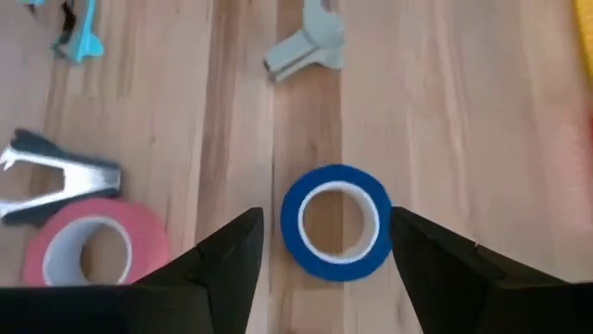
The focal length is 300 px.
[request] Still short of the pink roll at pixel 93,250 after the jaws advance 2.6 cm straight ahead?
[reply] yes
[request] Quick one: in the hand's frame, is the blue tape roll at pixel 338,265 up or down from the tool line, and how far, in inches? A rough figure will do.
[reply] down by 2 in
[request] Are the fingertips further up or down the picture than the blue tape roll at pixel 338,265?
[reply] up
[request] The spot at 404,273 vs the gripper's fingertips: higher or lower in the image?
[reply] lower
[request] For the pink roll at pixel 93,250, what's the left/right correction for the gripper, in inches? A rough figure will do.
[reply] left by 5 in
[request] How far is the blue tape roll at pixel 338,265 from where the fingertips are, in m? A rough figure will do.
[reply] ~0.06 m
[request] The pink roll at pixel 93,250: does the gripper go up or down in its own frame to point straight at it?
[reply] down
